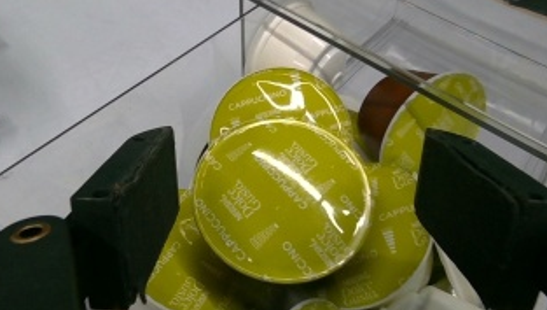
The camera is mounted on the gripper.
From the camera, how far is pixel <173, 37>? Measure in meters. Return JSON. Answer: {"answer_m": 0.300}
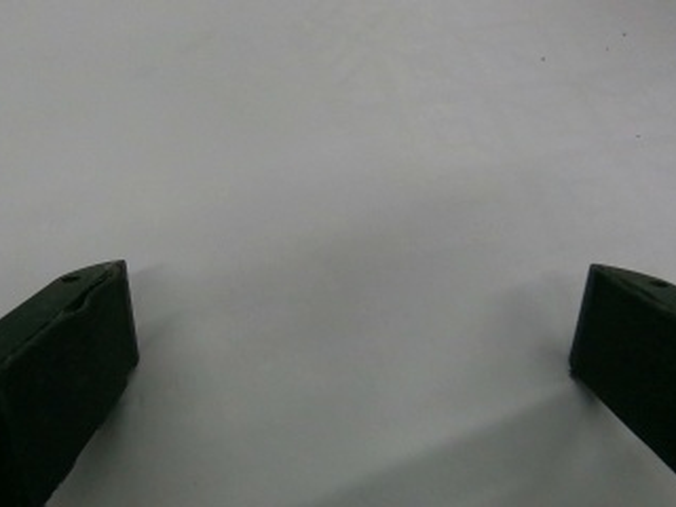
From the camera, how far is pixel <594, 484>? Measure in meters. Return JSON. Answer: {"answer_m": 0.129}
